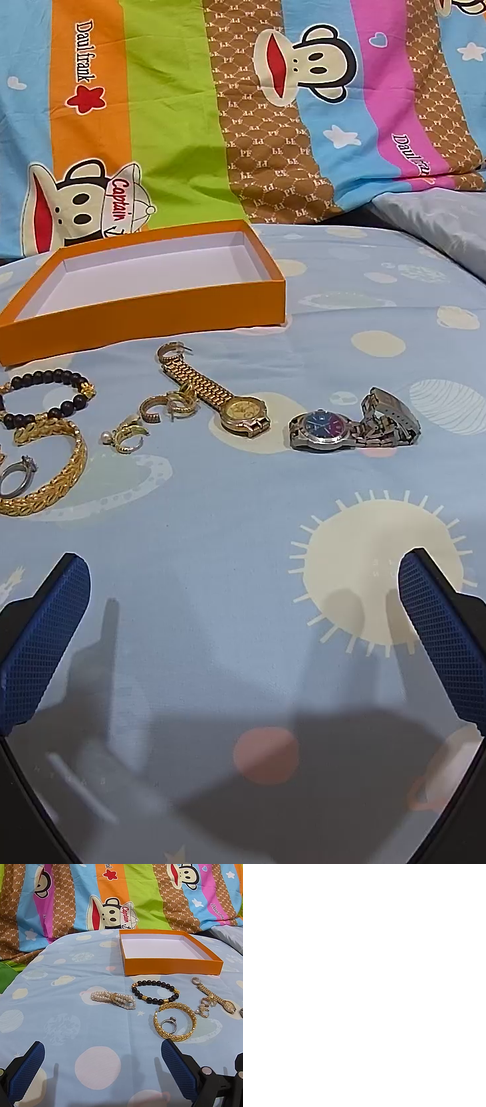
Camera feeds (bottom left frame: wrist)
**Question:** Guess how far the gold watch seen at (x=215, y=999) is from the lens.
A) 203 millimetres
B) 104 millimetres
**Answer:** A)

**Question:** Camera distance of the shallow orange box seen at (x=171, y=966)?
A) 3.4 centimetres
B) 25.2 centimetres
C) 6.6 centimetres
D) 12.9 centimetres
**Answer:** B)

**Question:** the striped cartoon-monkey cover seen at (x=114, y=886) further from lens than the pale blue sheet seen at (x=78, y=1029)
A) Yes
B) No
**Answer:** A)

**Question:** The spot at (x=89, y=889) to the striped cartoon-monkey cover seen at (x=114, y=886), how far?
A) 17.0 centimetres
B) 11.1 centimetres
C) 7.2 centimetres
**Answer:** B)

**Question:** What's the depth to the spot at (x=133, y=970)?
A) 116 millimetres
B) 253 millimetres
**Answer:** B)

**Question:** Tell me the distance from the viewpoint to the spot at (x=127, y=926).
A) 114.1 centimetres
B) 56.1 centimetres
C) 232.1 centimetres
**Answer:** B)

